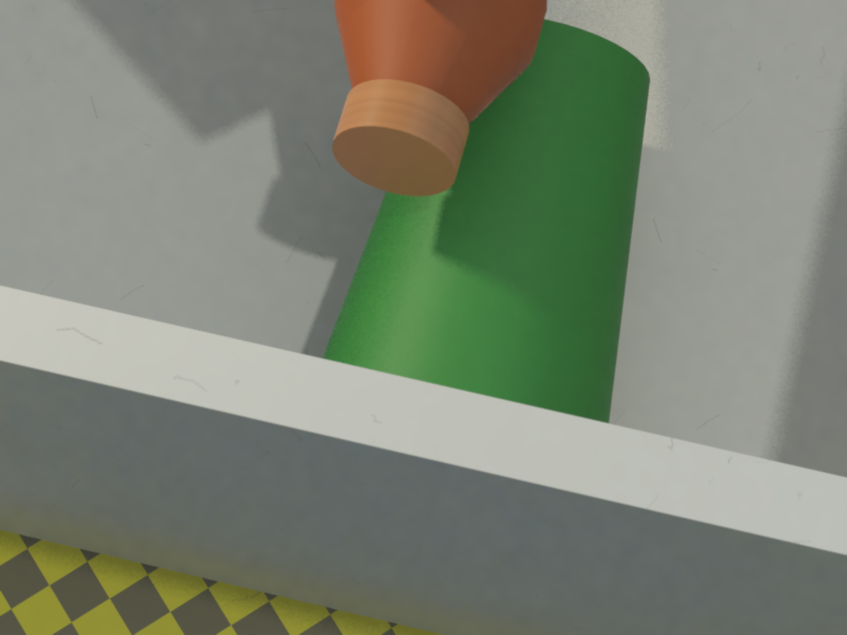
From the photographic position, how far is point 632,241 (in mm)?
719

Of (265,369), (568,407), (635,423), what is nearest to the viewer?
(265,369)

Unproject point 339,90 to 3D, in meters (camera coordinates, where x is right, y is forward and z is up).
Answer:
(-0.023, 0.734, 0.062)

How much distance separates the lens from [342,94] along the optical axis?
733 mm

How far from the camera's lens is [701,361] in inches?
27.91

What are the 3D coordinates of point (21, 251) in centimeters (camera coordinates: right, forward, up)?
(-10.9, 72.5, 1.8)

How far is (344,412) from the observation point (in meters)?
0.49

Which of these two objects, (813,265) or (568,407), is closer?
(568,407)

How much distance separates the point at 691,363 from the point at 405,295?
0.330 feet

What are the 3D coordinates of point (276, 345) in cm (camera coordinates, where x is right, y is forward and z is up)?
(-3.9, 71.5, -0.7)

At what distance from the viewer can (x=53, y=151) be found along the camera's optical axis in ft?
2.40

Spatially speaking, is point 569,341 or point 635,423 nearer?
point 569,341

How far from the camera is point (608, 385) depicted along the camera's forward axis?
2.164 feet

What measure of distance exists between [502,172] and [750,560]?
0.575ft

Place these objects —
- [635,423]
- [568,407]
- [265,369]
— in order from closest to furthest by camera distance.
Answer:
[265,369]
[568,407]
[635,423]

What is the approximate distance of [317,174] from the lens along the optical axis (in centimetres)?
72.8

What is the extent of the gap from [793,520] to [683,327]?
0.24m

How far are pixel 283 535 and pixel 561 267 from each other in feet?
0.33

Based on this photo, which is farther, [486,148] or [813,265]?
[813,265]

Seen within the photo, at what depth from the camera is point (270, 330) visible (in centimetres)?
71.6

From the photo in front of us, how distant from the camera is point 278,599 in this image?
700 millimetres

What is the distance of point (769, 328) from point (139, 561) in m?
0.18

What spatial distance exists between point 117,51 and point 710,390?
0.618 feet
